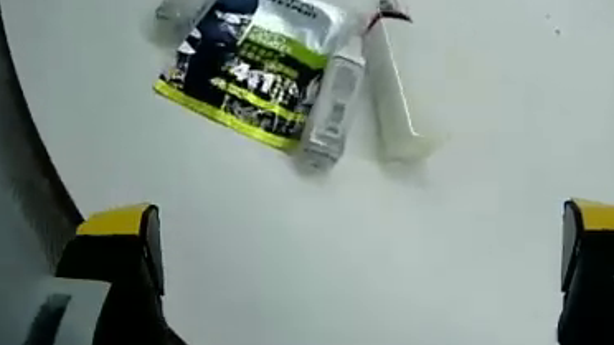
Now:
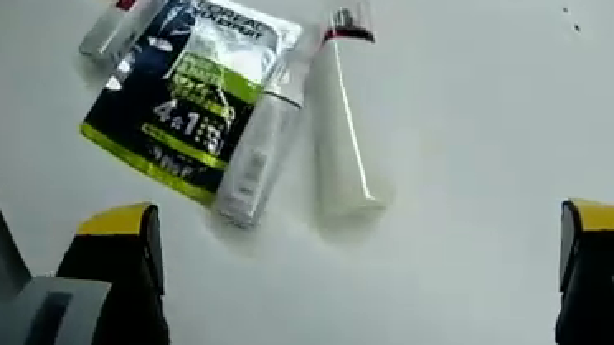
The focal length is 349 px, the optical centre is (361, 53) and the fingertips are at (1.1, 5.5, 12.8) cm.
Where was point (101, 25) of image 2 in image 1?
out of view
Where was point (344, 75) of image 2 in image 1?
[392, 47]
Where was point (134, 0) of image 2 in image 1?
out of view
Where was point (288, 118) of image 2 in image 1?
[357, 76]
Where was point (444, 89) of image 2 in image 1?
[460, 68]
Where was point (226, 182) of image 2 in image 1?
[311, 126]
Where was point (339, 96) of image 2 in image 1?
[390, 63]
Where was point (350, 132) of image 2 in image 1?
[401, 93]
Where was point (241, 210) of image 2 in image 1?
[331, 145]
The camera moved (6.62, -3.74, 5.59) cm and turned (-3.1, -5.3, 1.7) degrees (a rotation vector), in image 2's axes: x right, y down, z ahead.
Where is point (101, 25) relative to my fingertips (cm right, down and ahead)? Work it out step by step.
Match in image 1: out of view, so can't triangulate
Depth ≈ 20.6 cm
Right of the camera ≈ -19.2 cm
Down from the camera ≈ -2.1 cm
Offset = (right, down, depth) − fingertips = (-19.2, -2.1, 20.6) − (1.1, 5.5, 12.8) = (-20.3, -7.6, 7.8) cm
Is that point where the fingertips would close? no
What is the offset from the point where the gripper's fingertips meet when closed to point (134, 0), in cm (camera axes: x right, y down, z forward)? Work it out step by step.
Match in image 1: out of view, so can't triangulate
Depth ≈ 22.7 cm
Right of the camera ≈ -17.5 cm
Down from the camera ≈ -4.1 cm
Offset = (right, down, depth) − fingertips = (-17.5, -4.1, 22.7) − (1.1, 5.5, 12.8) = (-18.6, -9.6, 9.9) cm
Is that point where the fingertips would close? no
